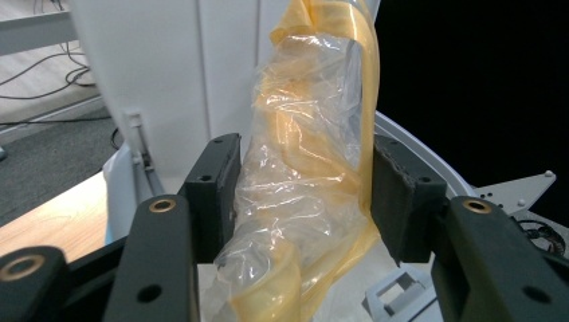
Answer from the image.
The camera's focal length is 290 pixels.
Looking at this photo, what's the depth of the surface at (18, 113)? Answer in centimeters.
around 144.5 cm
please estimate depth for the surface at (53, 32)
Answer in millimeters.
around 1445 mm
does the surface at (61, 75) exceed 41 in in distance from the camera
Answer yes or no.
yes
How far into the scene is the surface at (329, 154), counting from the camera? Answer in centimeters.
around 9.8 cm
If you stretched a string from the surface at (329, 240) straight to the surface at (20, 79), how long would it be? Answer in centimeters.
around 222.7 cm
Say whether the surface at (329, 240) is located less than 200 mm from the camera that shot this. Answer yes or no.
yes
